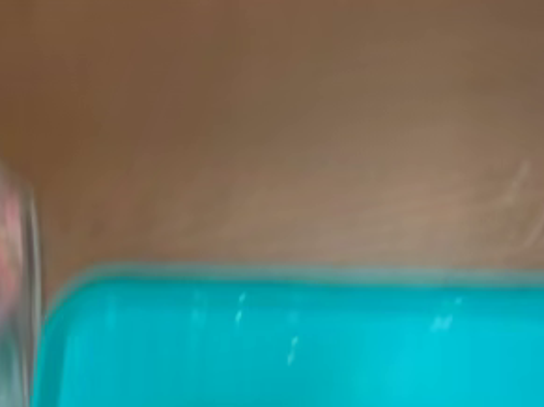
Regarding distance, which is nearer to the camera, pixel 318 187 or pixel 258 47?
pixel 318 187

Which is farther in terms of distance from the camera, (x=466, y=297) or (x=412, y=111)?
(x=412, y=111)

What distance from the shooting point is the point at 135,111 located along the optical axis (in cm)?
45.4

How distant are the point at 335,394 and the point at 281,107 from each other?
206 millimetres

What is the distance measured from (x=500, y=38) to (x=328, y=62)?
0.406 ft

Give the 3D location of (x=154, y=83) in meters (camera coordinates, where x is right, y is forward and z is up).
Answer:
(-0.090, 0.462, 0.091)

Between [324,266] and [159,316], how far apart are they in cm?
11.4

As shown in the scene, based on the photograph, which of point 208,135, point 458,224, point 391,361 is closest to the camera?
point 391,361

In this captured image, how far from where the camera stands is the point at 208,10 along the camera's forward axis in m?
0.484

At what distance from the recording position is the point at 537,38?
1.521 ft

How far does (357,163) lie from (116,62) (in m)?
0.200

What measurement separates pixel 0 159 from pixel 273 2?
0.240m

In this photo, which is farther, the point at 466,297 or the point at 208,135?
the point at 208,135

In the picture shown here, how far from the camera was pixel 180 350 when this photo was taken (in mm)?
384

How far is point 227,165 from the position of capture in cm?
43.5

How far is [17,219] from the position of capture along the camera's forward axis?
1.334 feet

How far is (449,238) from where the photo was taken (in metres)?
0.410

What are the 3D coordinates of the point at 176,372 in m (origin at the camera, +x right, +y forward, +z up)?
(-0.061, 0.378, -0.108)

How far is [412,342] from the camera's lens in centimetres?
38.2

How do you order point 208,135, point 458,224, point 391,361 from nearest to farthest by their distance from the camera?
point 391,361, point 458,224, point 208,135

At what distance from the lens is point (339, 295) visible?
0.390 metres

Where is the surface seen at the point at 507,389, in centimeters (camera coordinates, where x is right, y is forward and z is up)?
(14.1, 37.0, -11.2)

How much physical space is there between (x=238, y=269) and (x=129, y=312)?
0.078 meters
